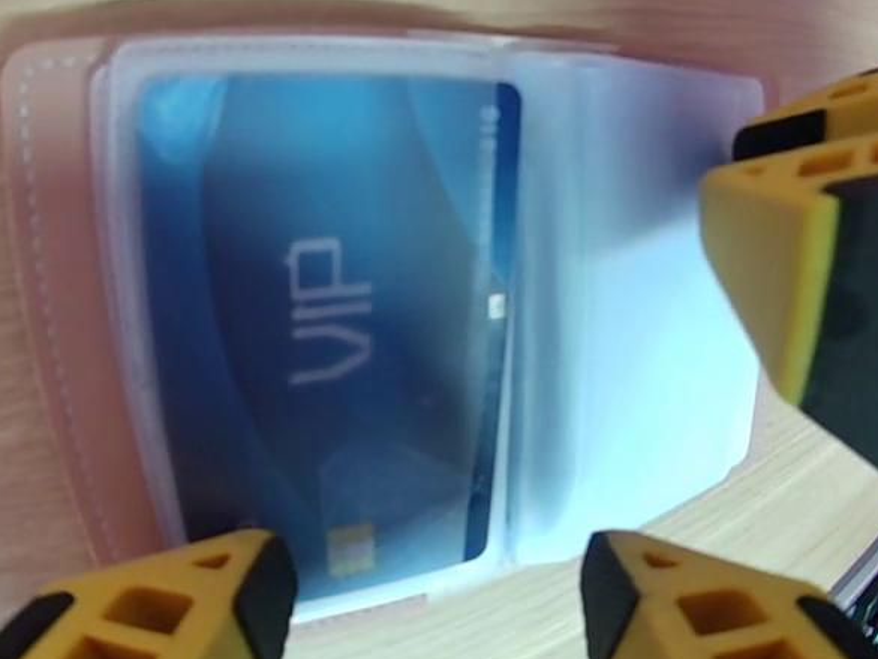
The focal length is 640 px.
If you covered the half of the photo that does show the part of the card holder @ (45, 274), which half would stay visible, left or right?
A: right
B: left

A

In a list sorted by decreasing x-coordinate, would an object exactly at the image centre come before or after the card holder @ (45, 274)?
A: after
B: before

B

